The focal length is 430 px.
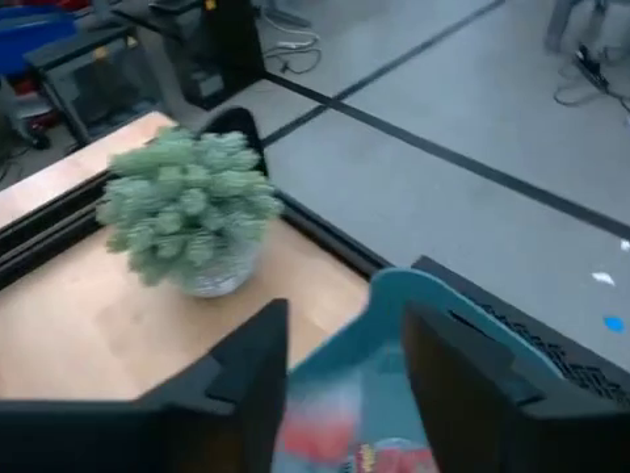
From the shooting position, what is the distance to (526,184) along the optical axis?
1.673 meters

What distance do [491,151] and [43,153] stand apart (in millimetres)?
2266

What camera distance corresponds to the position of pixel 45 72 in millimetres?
1815

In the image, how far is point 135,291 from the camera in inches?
16.64

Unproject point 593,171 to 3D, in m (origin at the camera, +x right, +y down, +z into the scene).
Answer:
(1.097, -0.256, 1.675)

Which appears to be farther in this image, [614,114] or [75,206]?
[614,114]

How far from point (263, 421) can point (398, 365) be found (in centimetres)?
27.6

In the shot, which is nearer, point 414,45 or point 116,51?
point 116,51

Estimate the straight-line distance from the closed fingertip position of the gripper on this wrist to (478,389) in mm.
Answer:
45

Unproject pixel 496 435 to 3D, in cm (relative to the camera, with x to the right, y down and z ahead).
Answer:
(2.7, 3.0, 6.4)

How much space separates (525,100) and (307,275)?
2.072 m

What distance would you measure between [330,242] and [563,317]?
3.770 feet

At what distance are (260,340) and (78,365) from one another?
0.368 meters

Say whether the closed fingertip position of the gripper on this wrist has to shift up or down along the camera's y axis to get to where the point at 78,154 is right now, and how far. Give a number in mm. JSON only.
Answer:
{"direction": "up", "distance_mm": 136}

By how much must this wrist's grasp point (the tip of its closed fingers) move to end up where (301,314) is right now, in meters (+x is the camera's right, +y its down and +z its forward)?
(-0.021, 0.051, 0.272)

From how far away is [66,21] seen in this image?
2.096 m

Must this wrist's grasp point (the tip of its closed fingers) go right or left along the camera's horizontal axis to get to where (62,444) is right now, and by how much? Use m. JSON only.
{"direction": "left", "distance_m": 0.030}

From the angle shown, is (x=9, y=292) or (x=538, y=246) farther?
(x=538, y=246)

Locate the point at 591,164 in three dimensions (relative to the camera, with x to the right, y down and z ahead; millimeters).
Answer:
(1103, -286, 1700)

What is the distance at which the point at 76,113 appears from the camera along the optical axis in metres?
1.986

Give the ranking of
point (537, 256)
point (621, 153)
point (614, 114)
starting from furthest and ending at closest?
1. point (614, 114)
2. point (621, 153)
3. point (537, 256)

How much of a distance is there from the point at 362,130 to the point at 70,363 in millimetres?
1861

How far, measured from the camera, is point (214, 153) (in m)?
0.345

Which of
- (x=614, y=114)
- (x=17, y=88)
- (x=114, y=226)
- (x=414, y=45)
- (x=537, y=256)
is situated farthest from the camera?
(x=414, y=45)

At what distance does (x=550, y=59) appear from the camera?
229.4cm

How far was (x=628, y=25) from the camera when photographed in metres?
2.255

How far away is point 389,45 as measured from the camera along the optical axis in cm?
268.1
